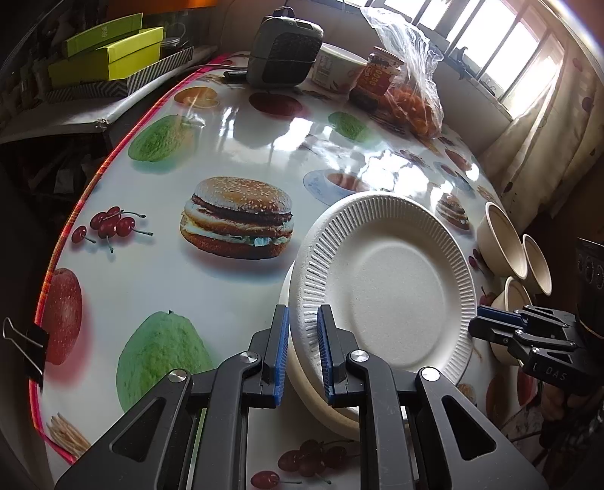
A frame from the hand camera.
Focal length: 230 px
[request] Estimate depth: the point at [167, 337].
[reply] 127mm.
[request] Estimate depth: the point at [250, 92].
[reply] 293mm.
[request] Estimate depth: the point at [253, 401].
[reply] 66mm.
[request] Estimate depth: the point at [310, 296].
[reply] 130mm.
